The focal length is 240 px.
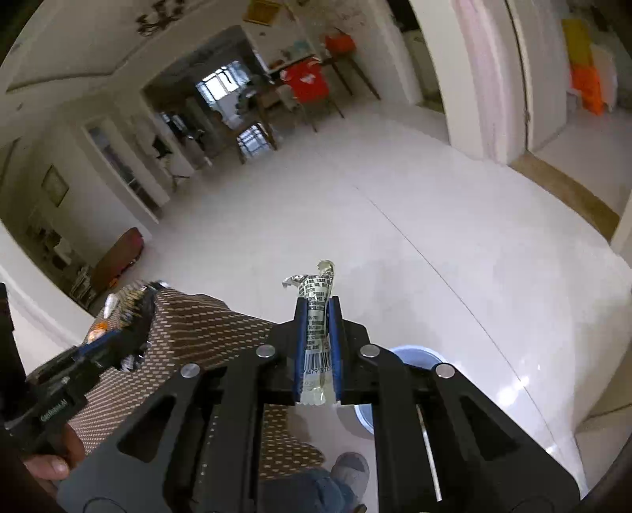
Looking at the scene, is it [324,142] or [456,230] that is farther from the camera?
[324,142]

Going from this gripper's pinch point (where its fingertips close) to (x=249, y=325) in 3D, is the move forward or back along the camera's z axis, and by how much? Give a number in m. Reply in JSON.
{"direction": "forward", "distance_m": 0.265}

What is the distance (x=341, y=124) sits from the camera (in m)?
2.45

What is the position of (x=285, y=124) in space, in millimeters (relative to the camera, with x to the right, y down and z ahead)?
(-481, -1842, 3394)

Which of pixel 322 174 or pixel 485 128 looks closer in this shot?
pixel 485 128

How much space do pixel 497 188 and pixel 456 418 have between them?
4.564ft

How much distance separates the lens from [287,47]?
318.3 cm

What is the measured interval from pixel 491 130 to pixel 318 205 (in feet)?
3.94

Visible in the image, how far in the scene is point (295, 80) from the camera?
2.13m

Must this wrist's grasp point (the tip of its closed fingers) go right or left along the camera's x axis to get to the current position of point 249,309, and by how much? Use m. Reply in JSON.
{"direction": "left", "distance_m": 0.352}

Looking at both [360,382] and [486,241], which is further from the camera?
[486,241]

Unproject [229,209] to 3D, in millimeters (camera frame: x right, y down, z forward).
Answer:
(-806, -327, 2147)

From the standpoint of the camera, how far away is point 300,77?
2.11 metres

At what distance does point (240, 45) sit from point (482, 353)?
5436 millimetres

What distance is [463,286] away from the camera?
0.82 m

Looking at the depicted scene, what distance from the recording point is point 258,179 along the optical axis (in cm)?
232.5

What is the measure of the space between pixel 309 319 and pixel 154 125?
4795mm

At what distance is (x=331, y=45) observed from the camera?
2.23 metres

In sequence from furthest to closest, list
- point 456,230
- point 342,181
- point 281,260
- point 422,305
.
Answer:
1. point 342,181
2. point 281,260
3. point 456,230
4. point 422,305

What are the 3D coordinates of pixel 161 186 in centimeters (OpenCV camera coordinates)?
(-275.3, -103.0, 360.5)

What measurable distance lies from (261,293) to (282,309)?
192mm

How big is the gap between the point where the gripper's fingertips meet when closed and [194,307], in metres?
0.28

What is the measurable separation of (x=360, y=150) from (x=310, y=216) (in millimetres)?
782

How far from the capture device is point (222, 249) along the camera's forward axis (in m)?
1.74

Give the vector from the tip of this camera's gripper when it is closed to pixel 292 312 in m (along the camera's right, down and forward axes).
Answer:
(-0.116, 0.278, 0.966)

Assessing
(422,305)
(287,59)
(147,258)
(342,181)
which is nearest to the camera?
(422,305)

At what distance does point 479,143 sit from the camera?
1.13 metres
